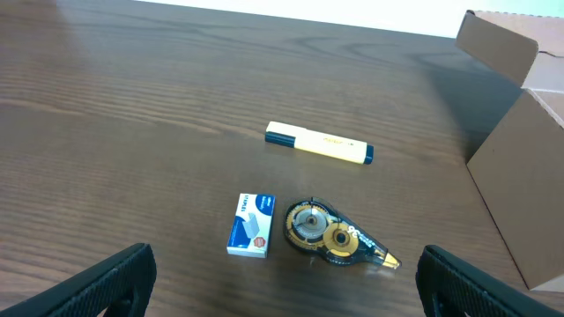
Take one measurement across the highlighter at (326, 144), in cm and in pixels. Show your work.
Actual span ≈ 11.7 cm
Opposite edges: (266, 130), (373, 155)
Span in the image = √((373 − 266)² + (155 − 130)²) = 110 px
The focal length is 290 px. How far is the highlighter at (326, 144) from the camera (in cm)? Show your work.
Distance = focal length × actual span / span in the image = 290 × 11.7 / 110 = 30.8 cm
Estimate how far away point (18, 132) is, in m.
0.303
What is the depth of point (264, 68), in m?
0.424
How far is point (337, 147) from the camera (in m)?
0.303
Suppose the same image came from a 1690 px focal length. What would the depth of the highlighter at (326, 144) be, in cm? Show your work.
Distance = focal length × actual span / span in the image = 1690 × 11.7 / 110 = 179.8 cm
